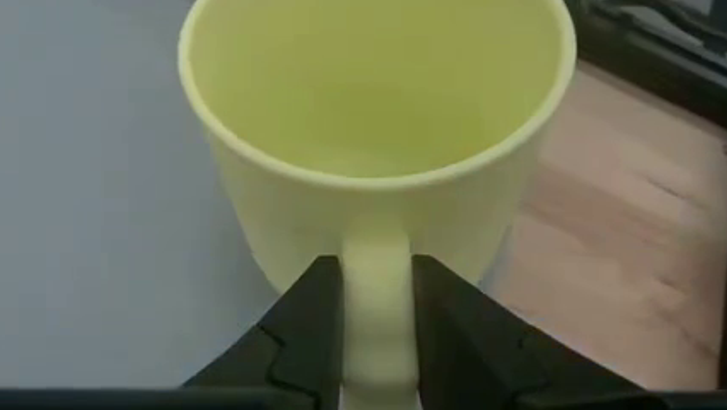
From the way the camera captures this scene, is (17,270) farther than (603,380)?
Yes

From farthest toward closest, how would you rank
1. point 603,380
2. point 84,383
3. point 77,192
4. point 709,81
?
1. point 709,81
2. point 77,192
3. point 84,383
4. point 603,380

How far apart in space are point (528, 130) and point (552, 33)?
0.031 m

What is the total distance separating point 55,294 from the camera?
6.67 inches

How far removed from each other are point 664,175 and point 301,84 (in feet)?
0.552

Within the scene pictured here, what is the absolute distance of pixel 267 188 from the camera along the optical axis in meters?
0.116

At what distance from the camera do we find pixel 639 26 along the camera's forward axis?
10.55 inches

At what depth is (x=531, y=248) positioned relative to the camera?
0.213m

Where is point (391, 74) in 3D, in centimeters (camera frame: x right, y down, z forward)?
(0.9, -4.1, 17.5)

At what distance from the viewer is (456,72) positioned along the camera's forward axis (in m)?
0.166

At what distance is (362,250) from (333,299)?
0.029m

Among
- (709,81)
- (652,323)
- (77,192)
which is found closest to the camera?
(77,192)

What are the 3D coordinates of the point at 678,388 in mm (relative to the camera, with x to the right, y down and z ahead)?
(109, 64, 204)

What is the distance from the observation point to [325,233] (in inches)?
4.71

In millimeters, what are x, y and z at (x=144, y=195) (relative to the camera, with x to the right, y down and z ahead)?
(-78, -3, 190)

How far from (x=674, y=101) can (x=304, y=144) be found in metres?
0.191

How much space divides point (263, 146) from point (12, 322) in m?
0.095

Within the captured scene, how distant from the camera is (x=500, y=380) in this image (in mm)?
63

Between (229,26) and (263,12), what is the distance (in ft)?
0.044

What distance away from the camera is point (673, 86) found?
0.273m

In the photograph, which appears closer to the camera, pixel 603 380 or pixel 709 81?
pixel 603 380

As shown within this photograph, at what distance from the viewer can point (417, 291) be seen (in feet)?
0.311

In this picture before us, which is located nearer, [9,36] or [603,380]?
[603,380]
